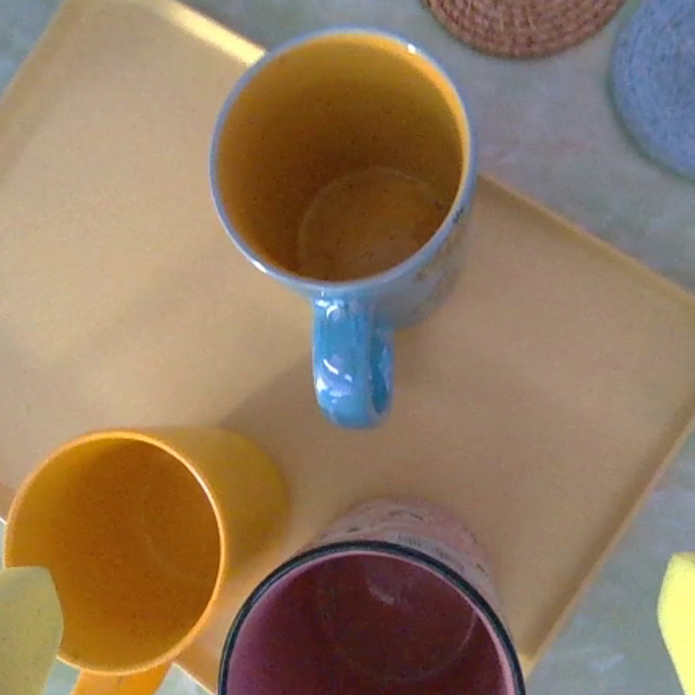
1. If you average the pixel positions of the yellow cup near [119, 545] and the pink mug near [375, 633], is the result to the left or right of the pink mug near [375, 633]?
left
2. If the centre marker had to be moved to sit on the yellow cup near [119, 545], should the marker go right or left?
left
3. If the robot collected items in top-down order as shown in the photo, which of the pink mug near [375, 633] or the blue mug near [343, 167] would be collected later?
the pink mug
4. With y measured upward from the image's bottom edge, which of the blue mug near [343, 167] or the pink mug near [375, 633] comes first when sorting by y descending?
the blue mug
